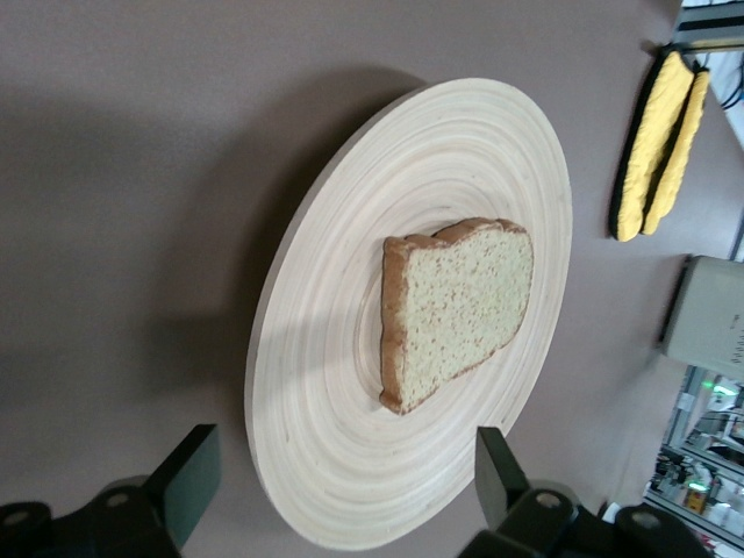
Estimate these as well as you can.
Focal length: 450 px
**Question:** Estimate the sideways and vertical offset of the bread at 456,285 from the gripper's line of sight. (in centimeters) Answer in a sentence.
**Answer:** The end effector points straight at the bread at 456,285 after shifting 6.3 cm right and 4.9 cm up.

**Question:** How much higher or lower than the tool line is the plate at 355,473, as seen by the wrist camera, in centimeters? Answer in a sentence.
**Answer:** To bring the jaws onto the plate at 355,473 vertically in the wrist view, the gripper should travel 7.0 cm down.

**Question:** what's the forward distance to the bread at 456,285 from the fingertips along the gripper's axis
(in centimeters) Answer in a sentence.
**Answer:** Ignoring sideways offset, the bread at 456,285 is ahead of the fingertips along the approach axis by 14.0 cm.

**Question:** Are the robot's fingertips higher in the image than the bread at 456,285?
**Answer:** No.

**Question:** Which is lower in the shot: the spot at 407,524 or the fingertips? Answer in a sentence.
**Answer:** In the shot, the spot at 407,524 appears lower than the fingertips.

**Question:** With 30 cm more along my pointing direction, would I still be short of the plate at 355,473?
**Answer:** no

